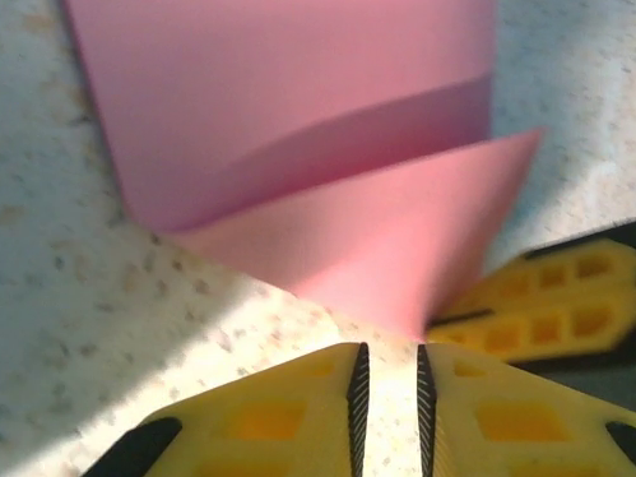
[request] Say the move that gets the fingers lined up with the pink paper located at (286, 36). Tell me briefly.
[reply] 0.8 in to the left and 2.2 in up, roughly.
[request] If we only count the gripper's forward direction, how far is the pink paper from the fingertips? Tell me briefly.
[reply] 1.2 in from the fingertips.
